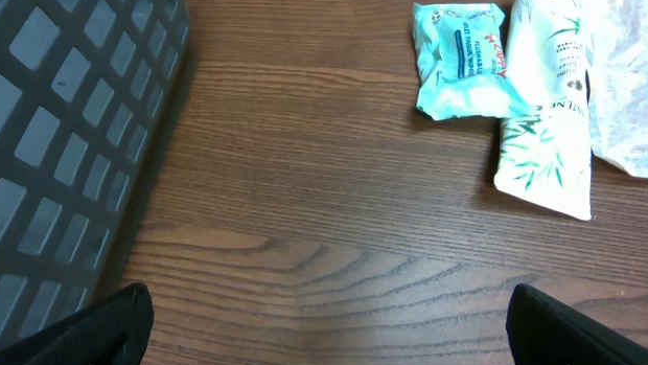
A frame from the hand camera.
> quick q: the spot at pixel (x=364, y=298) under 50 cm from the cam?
Yes.
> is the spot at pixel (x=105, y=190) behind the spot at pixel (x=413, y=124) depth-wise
No.
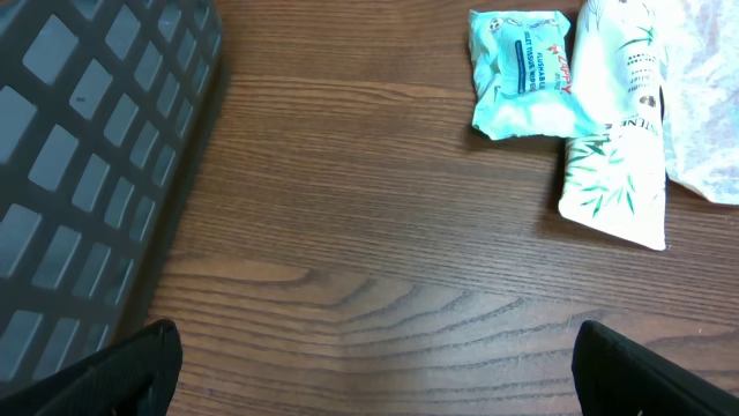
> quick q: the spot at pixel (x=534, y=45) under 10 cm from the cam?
No.
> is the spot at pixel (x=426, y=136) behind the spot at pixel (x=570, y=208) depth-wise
Yes.
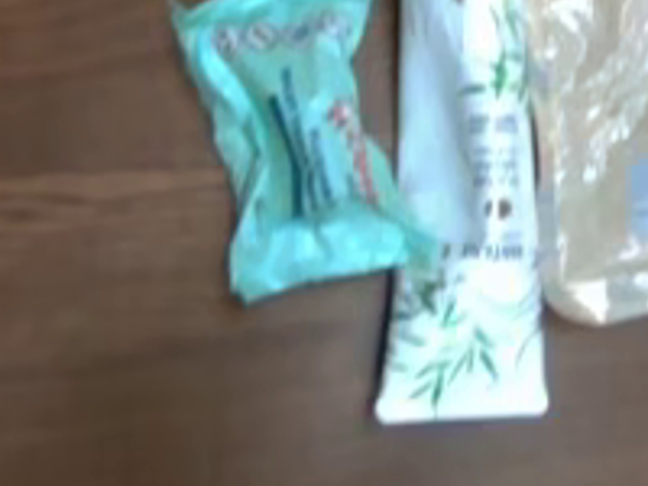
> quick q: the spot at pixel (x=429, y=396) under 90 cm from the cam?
Yes.
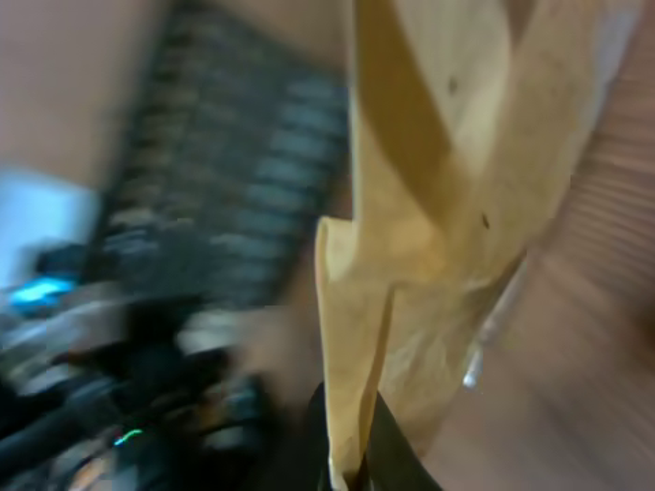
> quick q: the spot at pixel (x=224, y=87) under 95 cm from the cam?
Yes.
